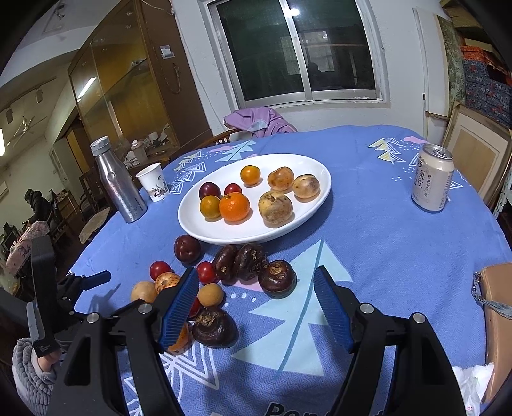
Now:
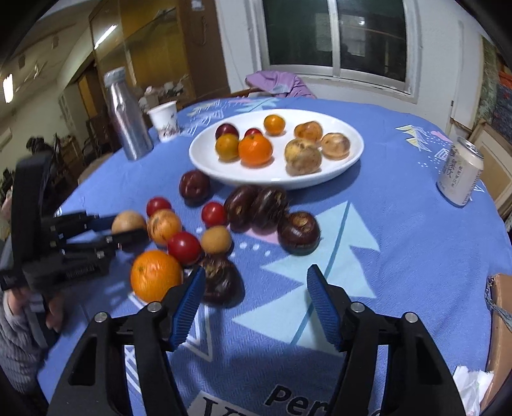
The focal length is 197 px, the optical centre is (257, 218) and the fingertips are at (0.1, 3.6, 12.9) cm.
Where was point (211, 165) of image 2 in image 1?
[197, 229]
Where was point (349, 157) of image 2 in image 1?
[320, 196]
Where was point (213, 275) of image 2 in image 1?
[210, 324]
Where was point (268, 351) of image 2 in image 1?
[260, 378]
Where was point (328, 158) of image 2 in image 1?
[300, 200]
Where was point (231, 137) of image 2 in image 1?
[211, 199]
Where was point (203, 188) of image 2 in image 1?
[194, 250]
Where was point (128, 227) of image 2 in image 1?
[145, 296]
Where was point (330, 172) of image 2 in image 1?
[301, 218]
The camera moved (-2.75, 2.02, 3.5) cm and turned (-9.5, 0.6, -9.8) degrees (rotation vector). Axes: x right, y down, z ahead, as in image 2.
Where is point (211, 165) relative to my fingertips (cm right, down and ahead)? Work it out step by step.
Same point in image 1: (197, 229)
Lens distortion: too large to triangulate
Estimated depth ≈ 26.3 cm
Right of the camera ≈ -6.4 cm
Down from the camera ≈ -7.4 cm
From the fingertips = (right, down, depth) - fingertips = (-6.4, -7.4, 26.3) - (0.1, 3.6, 12.9) = (-6.5, -11.0, 13.4) cm
Between the fingers? no
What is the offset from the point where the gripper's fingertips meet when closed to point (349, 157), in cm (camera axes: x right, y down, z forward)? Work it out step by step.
Same point in image 1: (320, 196)
Lens distortion: too large to triangulate
Estimated depth ≈ 23.2 cm
Right of the camera ≈ 12.3 cm
Down from the camera ≈ -8.0 cm
From the fingertips = (right, down, depth) - fingertips = (12.3, -8.0, 23.2) - (0.1, 3.6, 12.9) = (12.2, -11.6, 10.3) cm
Between the fingers? no
